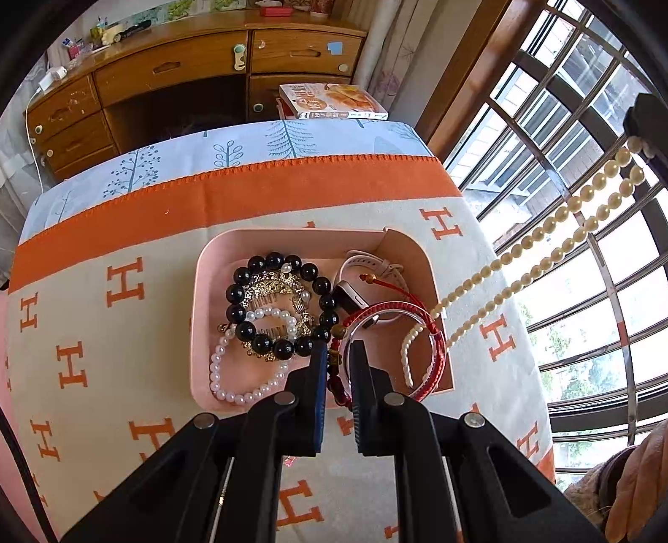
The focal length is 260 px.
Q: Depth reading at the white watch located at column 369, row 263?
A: approx. 23.1 centimeters
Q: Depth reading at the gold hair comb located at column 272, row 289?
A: approx. 20.7 centimeters
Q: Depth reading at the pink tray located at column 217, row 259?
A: approx. 18.6 centimeters
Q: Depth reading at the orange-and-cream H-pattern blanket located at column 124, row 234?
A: approx. 20.2 centimeters
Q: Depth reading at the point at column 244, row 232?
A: approx. 18.2 centimeters
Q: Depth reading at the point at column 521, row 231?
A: approx. 53.6 centimeters
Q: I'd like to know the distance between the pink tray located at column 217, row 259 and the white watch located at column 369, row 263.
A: approx. 13.0 centimeters
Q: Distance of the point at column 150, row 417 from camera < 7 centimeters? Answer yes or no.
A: no
